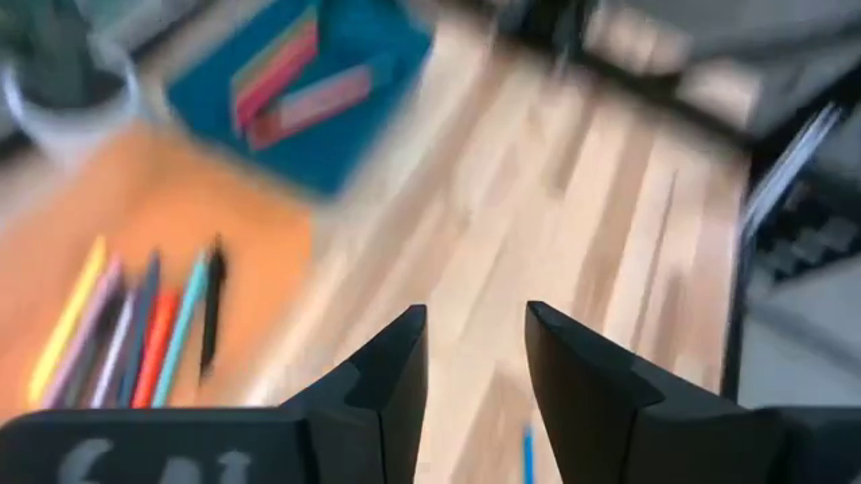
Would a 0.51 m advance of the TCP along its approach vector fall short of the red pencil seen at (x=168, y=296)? No.
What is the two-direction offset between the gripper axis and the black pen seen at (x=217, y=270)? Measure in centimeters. In the gripper's frame, pointing the fingers straight at the black pen seen at (x=217, y=270) calls for a shift of 21.1 cm left and 10.2 cm down.
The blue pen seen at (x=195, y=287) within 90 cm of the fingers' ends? Yes.
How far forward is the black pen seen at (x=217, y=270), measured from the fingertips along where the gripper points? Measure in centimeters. The black pen seen at (x=217, y=270): 27.0 cm.
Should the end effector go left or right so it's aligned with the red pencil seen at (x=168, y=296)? Left!
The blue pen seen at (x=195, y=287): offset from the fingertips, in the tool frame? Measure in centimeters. In the tool frame, the offset from the fingertips to the blue pen seen at (x=195, y=287) is 22.5 cm left, 11.1 cm down and 25.4 cm forward.
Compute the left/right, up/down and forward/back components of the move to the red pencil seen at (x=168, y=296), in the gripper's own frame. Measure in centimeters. Move 24.5 cm left, 11.6 cm down and 24.5 cm forward.
